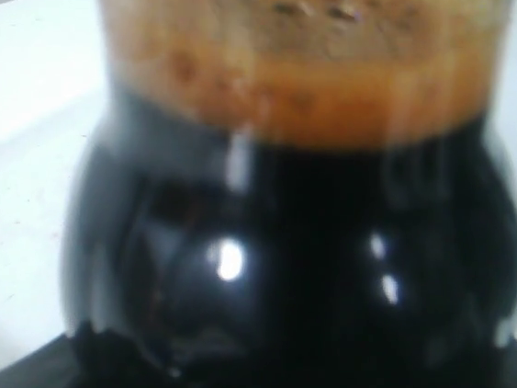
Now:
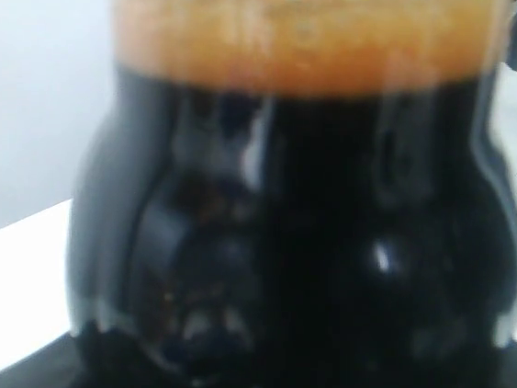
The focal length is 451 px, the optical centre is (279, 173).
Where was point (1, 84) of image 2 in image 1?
out of view
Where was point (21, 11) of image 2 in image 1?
out of view
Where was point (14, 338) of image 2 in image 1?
out of view
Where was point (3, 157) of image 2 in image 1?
out of view
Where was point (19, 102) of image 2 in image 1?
out of view
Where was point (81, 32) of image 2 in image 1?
out of view
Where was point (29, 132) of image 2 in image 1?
out of view
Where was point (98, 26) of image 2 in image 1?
out of view
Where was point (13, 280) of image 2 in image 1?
out of view
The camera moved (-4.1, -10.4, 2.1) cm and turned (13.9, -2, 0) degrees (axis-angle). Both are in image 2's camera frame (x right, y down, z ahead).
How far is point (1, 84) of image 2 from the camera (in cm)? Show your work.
Match in image 1: out of view, so can't triangulate
Estimated depth ≈ 75.5 cm
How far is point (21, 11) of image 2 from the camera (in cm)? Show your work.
Match in image 1: out of view, so can't triangulate
Estimated depth ≈ 74.8 cm
